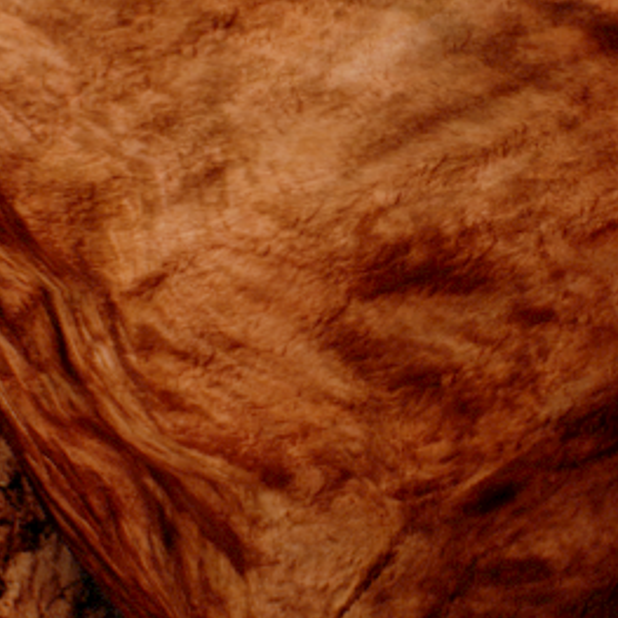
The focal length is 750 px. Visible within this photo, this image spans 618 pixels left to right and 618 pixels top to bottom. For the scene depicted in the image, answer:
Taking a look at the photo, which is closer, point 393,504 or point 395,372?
point 395,372

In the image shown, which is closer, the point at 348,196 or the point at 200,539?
the point at 348,196

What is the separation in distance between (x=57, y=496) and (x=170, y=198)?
630 cm

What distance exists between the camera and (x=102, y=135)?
6854 millimetres

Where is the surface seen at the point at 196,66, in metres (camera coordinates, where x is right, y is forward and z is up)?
(-0.95, 6.43, 2.09)

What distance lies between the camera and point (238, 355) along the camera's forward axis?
723 cm

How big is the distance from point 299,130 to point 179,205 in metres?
1.26

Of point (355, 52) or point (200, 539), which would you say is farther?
point (200, 539)

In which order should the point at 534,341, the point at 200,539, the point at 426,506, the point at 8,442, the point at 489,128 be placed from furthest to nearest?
the point at 8,442
the point at 200,539
the point at 426,506
the point at 534,341
the point at 489,128

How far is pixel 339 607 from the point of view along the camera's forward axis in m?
8.43

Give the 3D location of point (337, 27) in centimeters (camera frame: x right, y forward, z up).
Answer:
(23, 622, 243)

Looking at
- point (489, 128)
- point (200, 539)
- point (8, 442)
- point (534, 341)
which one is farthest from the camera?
point (8, 442)

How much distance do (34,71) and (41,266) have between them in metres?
2.19

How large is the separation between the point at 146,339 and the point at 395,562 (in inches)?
133

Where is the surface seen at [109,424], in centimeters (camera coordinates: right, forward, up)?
(-204, 893, -113)

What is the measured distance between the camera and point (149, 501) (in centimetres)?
958

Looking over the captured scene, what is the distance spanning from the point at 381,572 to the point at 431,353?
101 inches

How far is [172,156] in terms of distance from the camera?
6795 mm

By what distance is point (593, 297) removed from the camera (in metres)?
6.72

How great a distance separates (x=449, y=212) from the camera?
6237 mm

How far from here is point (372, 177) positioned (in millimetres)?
6117

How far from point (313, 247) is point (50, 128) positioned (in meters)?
2.56

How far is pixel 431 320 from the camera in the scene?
6787 millimetres
